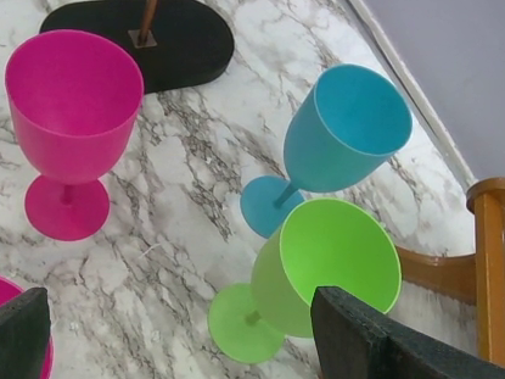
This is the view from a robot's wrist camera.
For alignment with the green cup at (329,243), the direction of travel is right.
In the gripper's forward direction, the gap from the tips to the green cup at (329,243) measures 13.1 centimeters.
